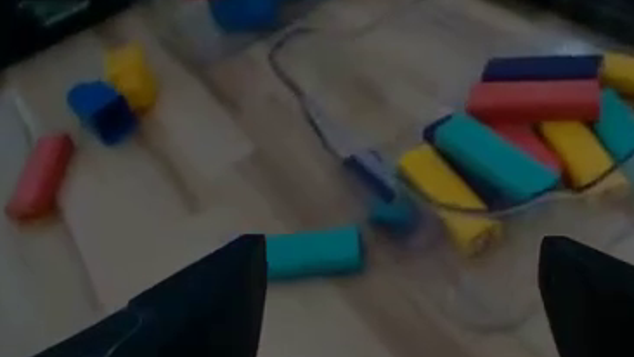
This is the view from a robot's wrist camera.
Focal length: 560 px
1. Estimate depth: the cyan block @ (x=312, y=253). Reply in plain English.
In this image, the depth of the cyan block @ (x=312, y=253) is roughly 313 mm.
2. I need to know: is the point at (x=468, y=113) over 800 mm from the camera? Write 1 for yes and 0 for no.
0
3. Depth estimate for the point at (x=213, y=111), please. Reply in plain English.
The point at (x=213, y=111) sits 448 mm from the camera.
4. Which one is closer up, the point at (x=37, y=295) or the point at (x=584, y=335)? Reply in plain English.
In the comparison between the point at (x=37, y=295) and the point at (x=584, y=335), the closer to the camera is the point at (x=584, y=335).
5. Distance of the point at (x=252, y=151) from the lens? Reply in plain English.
From the viewpoint of this photo, the point at (x=252, y=151) is 406 mm away.
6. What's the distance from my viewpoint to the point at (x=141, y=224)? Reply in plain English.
The point at (x=141, y=224) appears at a camera distance of 381 mm.
